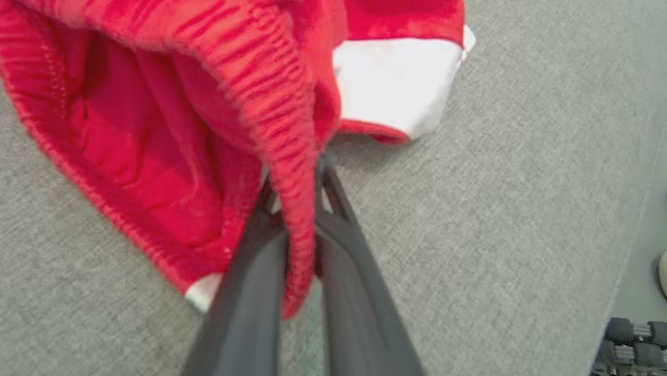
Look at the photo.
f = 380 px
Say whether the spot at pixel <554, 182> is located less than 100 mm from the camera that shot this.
Nope
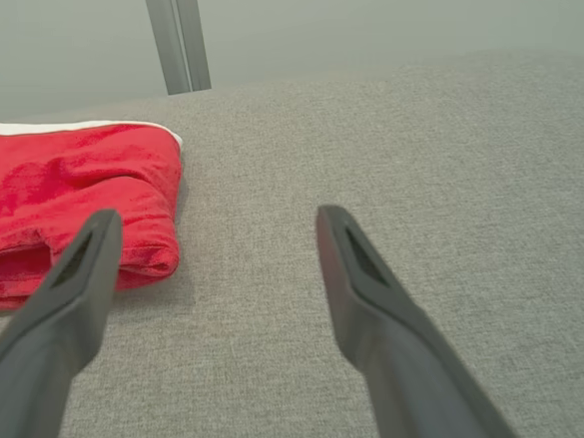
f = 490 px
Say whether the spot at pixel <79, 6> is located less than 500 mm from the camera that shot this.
Nope
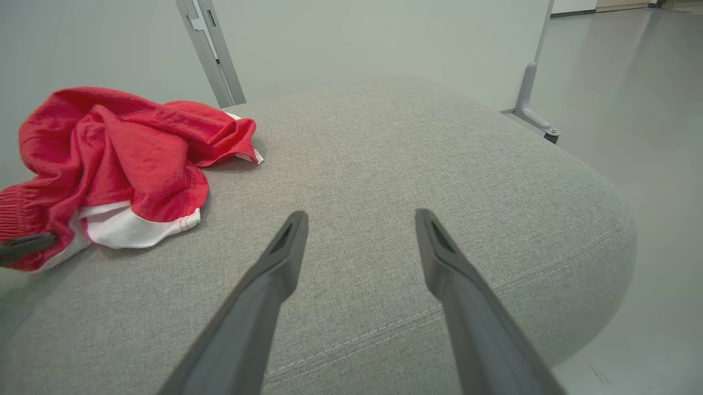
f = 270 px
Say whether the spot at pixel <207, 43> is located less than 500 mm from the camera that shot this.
Nope
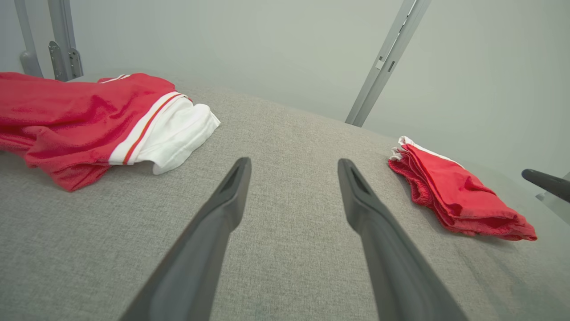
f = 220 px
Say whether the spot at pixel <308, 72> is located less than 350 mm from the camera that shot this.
Nope
